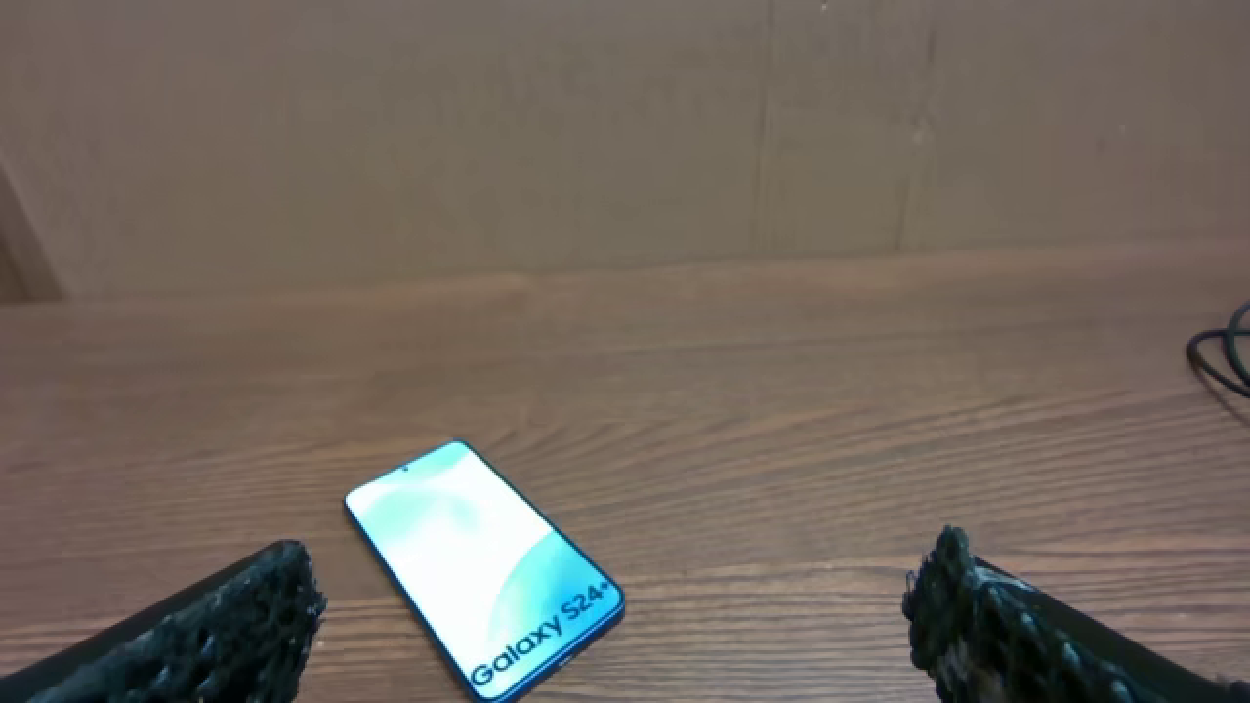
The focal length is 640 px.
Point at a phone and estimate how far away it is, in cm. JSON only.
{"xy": [514, 598], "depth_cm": 28.3}
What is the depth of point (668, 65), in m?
0.53
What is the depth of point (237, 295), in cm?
60.6
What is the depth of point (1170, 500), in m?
0.33
